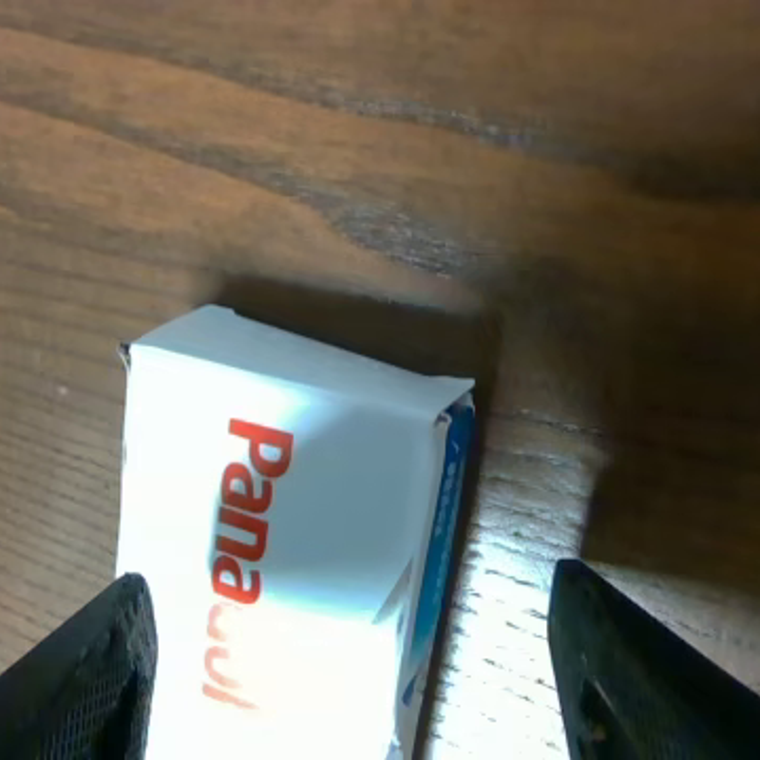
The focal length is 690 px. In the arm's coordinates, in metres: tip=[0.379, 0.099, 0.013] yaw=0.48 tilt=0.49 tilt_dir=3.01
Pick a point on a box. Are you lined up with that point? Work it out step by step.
Box: pixel (294, 442)
Spot straight below the gripper: (344, 619)
Gap right in the picture ≈ -0.007 m
Gap up in the picture ≈ 0.025 m
Picture right, in the arm's axes = (cos(yaw), sin(yaw)) = (cos(0.48), sin(0.48)) = (0.887, 0.462)
Picture up, in the arm's axes = (-sin(yaw), cos(yaw)) = (-0.462, 0.887)
Move = gap right · picture right + gap up · picture up = -0.007 · (0.887, 0.462) + 0.025 · (-0.462, 0.887) = (-0.018, 0.019) m
Target = tip + move = (0.379, 0.099) + (-0.018, 0.019) = (0.361, 0.118) m
Distance to move = √((-0.018)² + 0.019²) = 0.026 m
Lined up (within 0.02 m)? 0.026 ≥ 0.02, so no
